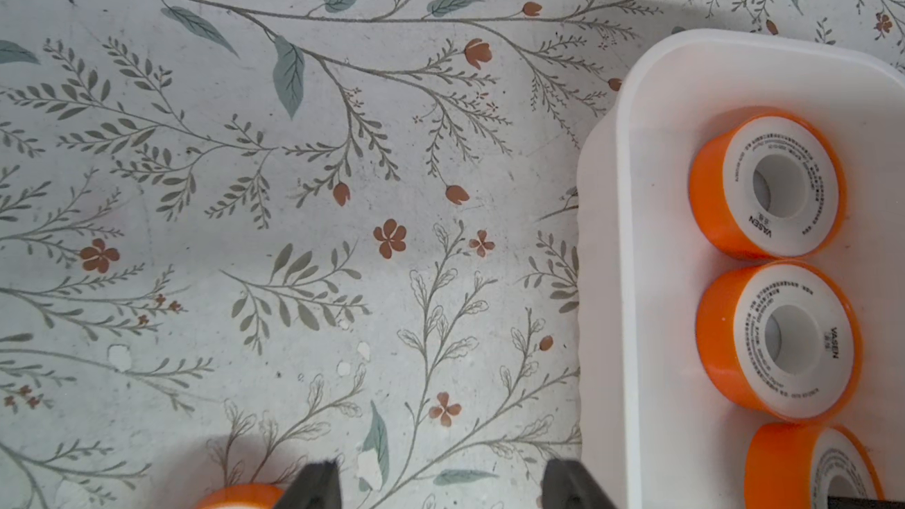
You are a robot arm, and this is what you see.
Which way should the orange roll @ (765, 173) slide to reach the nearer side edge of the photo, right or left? Right.
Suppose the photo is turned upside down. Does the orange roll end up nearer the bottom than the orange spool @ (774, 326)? Yes.
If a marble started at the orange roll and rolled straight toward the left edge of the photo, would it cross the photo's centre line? Yes.
